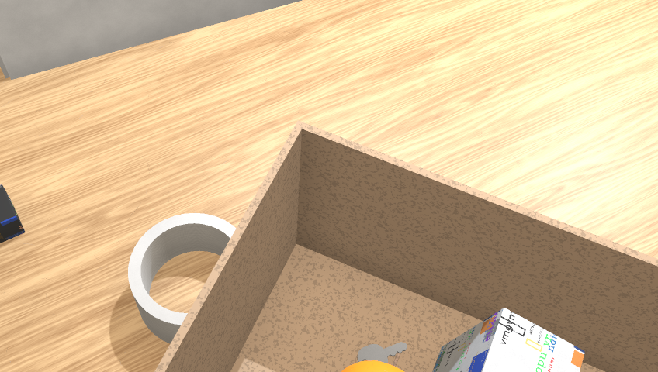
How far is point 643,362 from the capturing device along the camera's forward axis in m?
0.590

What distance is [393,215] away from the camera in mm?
568

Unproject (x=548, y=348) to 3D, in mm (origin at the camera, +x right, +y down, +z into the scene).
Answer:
(144, 107, 519)

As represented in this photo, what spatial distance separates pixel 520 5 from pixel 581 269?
400mm

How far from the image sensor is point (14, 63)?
732 millimetres

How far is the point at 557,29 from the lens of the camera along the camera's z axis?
0.823 metres

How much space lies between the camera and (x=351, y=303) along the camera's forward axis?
644 mm

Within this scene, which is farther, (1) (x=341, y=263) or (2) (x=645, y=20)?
(2) (x=645, y=20)

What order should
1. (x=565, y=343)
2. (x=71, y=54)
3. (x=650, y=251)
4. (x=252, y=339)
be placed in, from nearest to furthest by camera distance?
(x=565, y=343), (x=252, y=339), (x=650, y=251), (x=71, y=54)

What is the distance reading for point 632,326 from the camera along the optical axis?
1.825 feet

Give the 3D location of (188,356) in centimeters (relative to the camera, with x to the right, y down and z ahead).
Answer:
(-8.4, 10.2, 47.2)

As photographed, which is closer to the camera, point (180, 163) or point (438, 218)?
point (438, 218)

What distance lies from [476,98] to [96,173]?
0.364 m

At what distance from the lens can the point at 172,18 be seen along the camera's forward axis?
76.9cm

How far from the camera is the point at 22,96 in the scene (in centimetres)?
73.8

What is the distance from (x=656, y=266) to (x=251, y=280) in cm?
26.7

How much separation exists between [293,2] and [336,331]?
1.193ft
